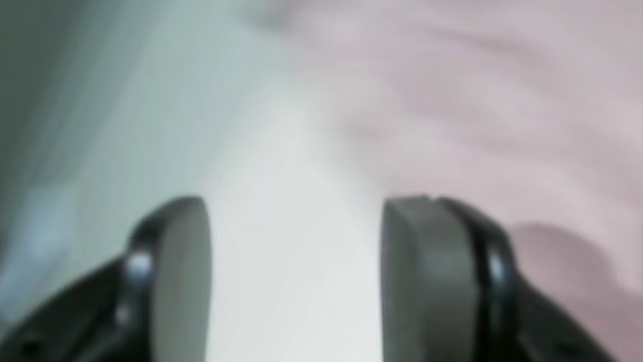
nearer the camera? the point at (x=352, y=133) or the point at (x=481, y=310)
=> point at (x=481, y=310)
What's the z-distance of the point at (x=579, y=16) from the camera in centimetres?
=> 18.0
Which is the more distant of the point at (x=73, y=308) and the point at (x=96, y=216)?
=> point at (x=96, y=216)
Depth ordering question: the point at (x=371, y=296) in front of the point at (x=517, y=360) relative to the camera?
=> No
